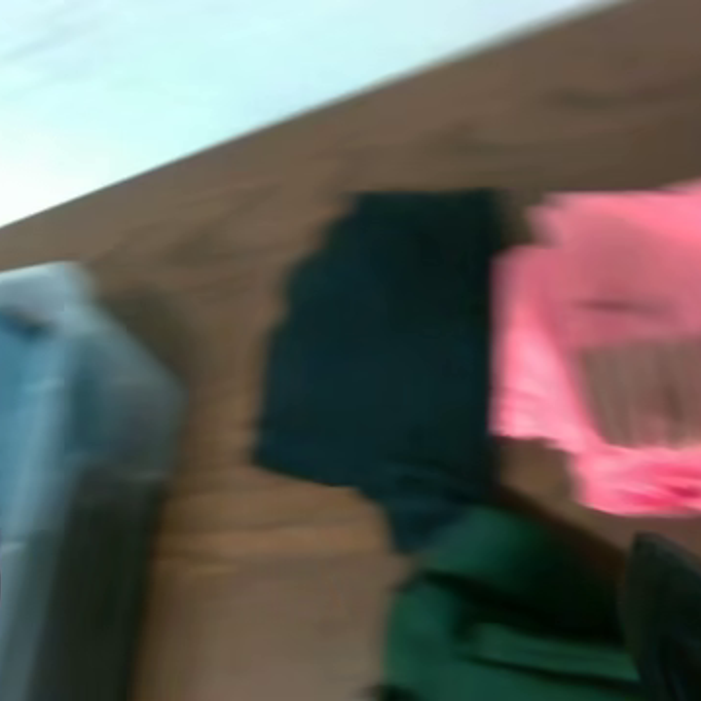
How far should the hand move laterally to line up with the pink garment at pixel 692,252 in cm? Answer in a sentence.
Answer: It comes to 19.2 centimeters to the right.
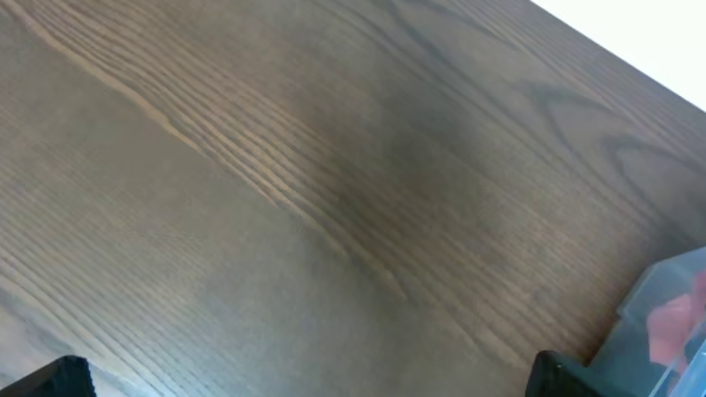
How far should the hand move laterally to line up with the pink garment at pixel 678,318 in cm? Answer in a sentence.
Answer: It comes to 26.7 centimeters to the right.
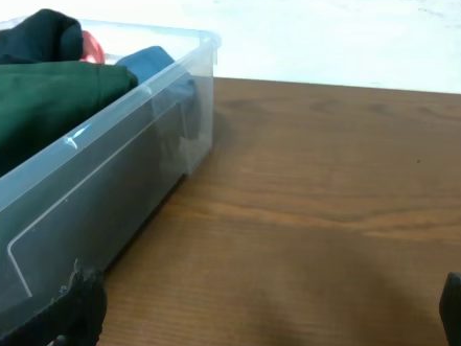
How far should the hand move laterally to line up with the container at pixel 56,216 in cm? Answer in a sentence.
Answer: It comes to 13.5 centimeters to the left.
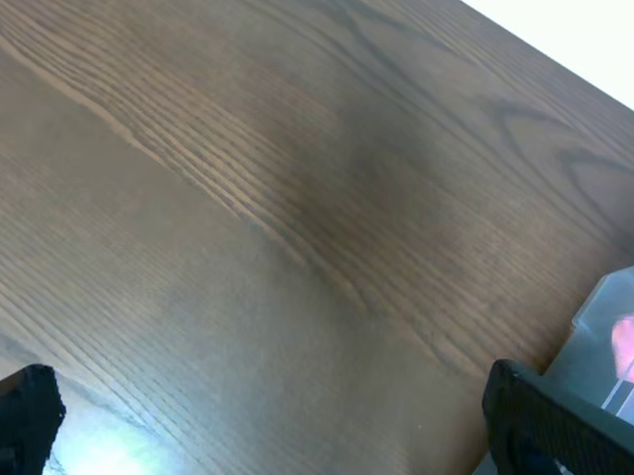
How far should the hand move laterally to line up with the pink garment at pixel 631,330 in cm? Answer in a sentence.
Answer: It comes to 28.0 centimeters to the right.
